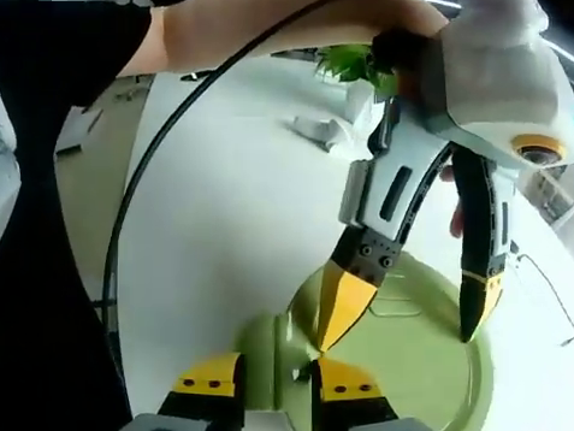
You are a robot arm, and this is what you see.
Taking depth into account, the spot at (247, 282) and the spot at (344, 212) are 14 cm apart.
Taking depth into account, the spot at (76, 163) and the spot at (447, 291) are 239 cm apart.
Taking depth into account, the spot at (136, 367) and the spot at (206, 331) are 7 cm apart.
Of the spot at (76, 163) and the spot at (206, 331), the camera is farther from the spot at (76, 163).
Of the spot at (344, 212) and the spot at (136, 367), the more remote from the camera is the spot at (136, 367).
